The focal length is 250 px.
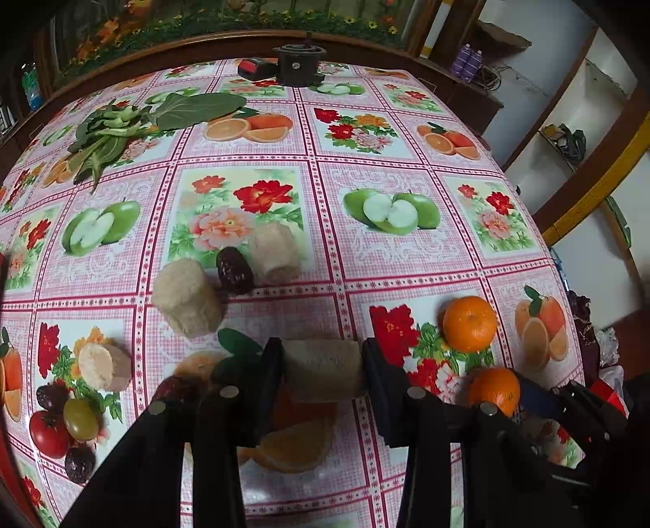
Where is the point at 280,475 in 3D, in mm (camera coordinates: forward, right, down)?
(96, -21, 99)

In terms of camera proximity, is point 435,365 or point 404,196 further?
point 404,196

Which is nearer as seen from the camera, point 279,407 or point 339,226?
point 279,407

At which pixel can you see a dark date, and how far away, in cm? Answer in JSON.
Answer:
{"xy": [235, 269], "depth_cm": 12.3}

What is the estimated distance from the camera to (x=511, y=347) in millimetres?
147

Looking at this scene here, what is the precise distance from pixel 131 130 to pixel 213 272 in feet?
0.654

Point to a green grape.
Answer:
(81, 418)

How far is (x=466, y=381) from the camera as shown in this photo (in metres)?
0.135

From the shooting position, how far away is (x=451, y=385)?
133 millimetres

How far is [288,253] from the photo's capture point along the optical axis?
12.6cm

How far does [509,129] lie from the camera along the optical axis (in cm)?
91.6

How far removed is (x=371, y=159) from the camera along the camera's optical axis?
212 millimetres

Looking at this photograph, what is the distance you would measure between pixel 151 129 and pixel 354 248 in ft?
0.832

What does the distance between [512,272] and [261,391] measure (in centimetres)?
22.0

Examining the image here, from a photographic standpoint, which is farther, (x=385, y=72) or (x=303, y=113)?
(x=385, y=72)

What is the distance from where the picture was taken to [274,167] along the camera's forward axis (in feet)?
0.606

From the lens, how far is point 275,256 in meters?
0.123

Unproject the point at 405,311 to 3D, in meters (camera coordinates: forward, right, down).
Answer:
(0.150, 0.053, 0.020)

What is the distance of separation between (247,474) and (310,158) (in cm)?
23.1

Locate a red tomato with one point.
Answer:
(48, 432)
